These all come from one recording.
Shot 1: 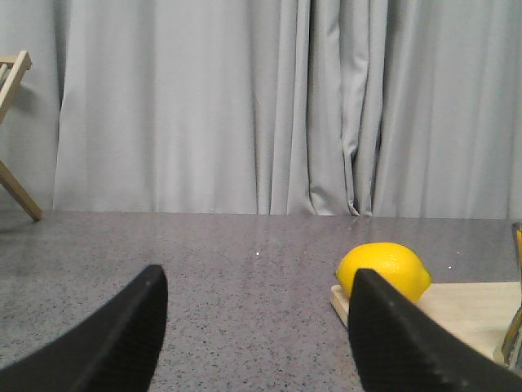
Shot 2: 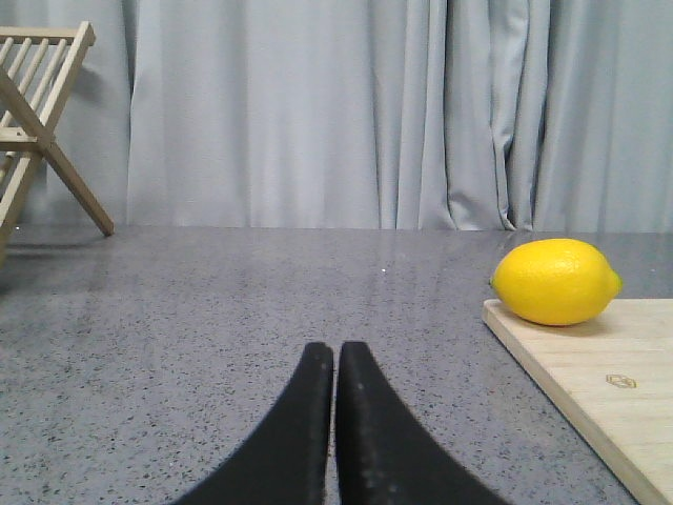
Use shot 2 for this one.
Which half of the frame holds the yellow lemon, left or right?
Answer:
right
